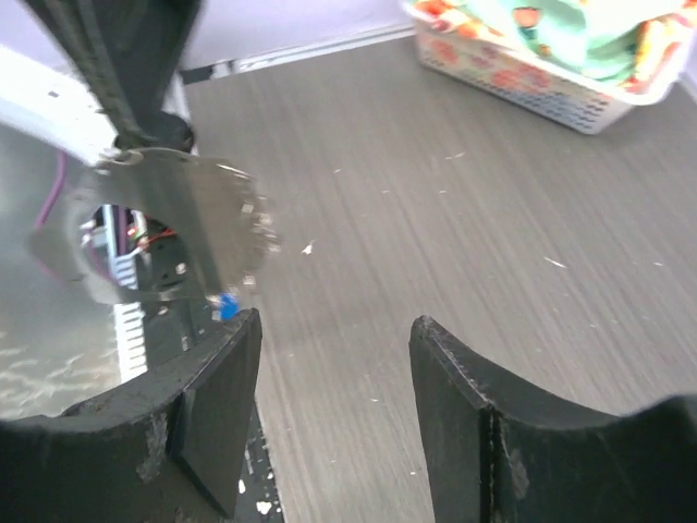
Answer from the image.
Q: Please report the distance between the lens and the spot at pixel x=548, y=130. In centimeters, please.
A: 65.2 centimeters.
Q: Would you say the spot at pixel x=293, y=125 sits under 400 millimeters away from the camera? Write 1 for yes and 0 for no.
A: 0
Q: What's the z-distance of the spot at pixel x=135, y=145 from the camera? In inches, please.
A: 7.8 inches.
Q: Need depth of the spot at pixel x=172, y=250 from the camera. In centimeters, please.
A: 54.8 centimeters.
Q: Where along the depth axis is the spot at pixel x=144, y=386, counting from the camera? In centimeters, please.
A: 8.8 centimeters.
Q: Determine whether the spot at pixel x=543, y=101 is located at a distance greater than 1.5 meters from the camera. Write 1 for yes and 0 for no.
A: 0
